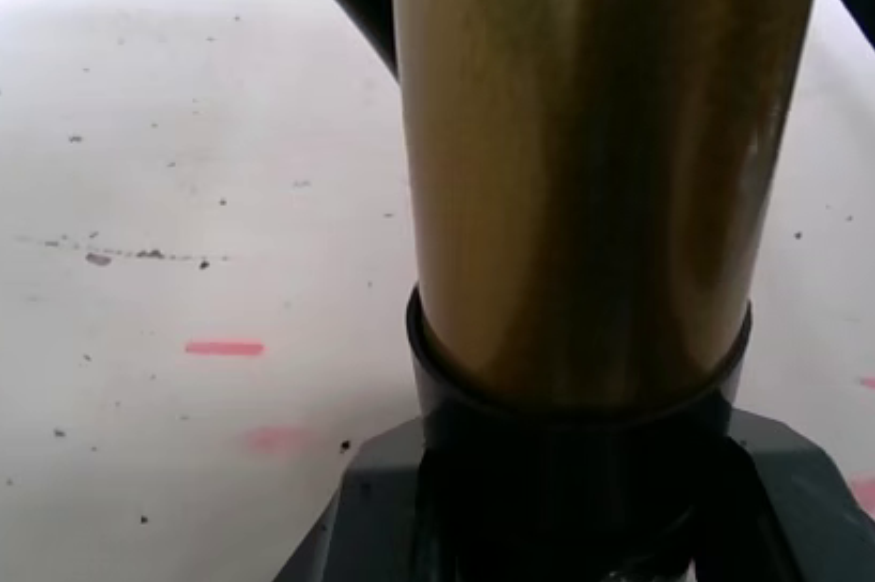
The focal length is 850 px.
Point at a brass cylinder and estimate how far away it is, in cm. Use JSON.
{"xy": [623, 274], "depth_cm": 6.0}
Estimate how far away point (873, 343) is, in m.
0.136
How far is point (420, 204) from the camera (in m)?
0.065
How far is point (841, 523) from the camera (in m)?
0.068
